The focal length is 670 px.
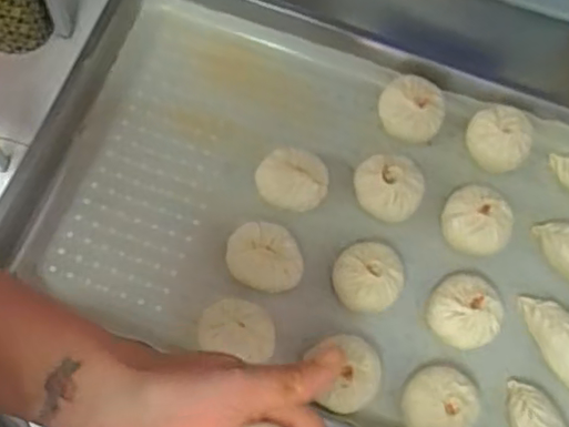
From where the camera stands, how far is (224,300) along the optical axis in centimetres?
59.7

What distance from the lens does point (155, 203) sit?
2.146ft

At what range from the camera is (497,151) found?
665mm

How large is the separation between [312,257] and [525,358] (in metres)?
0.220

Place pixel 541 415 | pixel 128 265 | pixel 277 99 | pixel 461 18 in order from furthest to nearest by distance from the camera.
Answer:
pixel 461 18, pixel 277 99, pixel 128 265, pixel 541 415

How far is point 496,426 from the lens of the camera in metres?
0.592

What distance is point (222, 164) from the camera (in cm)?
67.5

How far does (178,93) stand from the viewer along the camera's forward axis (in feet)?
2.309

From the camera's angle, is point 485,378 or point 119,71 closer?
point 485,378

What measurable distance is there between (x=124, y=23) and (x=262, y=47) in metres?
0.146

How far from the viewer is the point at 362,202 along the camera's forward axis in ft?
2.137

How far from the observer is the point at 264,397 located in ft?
1.066

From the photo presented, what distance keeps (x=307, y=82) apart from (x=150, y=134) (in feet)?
0.565

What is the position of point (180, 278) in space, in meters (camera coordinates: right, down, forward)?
(-0.099, 0.062, 0.625)

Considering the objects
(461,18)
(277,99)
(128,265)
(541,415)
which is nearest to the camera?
(541,415)

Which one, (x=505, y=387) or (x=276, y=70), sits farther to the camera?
(x=276, y=70)

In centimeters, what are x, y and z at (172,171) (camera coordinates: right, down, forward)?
(-11.3, -4.2, 67.0)

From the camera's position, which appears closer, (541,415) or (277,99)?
(541,415)

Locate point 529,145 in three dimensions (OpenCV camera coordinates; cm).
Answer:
(24.4, -6.7, 67.9)

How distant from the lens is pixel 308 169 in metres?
0.635

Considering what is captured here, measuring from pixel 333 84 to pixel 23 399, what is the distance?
480 millimetres

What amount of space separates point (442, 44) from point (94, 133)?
1.426 ft

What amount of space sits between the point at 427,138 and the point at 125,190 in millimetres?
304
